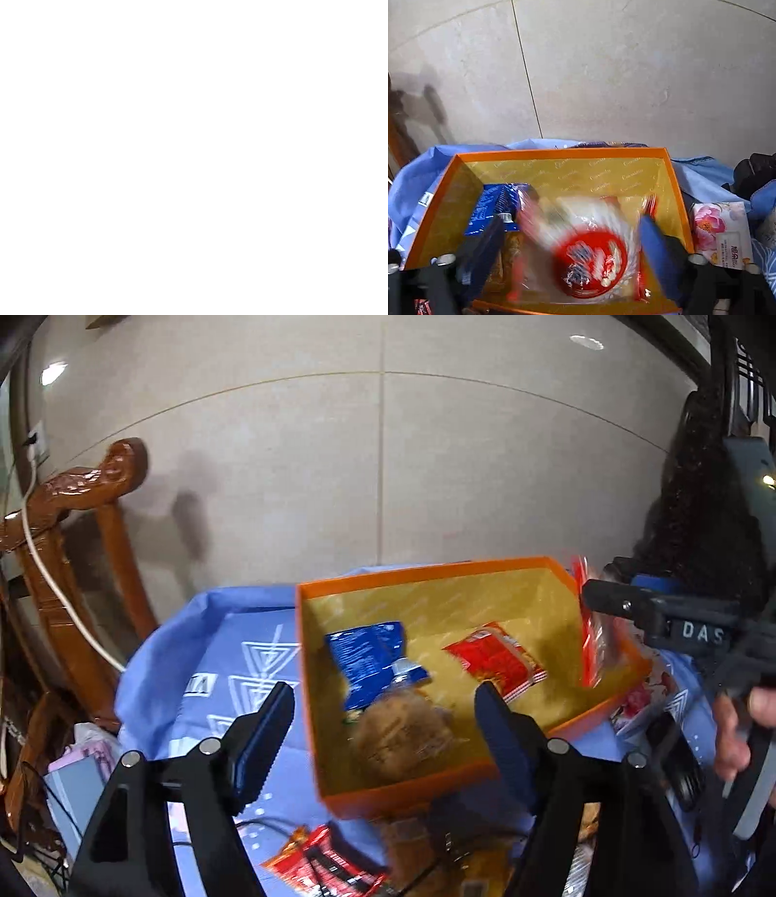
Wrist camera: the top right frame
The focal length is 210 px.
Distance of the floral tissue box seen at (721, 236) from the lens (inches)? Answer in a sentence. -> Along the camera's viewing axis, the floral tissue box seen at (721, 236) is 8.5 in out.
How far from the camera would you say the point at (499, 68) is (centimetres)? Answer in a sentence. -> The point at (499, 68) sits 34.7 cm from the camera.
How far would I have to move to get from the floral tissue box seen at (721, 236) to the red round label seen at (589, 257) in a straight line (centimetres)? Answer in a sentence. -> The direct distance between the floral tissue box seen at (721, 236) and the red round label seen at (589, 257) works out to 18.8 cm.
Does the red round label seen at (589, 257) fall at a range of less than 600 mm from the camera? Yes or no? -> Yes
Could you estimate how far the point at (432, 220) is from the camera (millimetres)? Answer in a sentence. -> Measured from the camera, the point at (432, 220) is 241 mm away.
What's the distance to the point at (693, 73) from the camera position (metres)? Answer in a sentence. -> In this image, the depth of the point at (693, 73) is roughly 0.278 m.
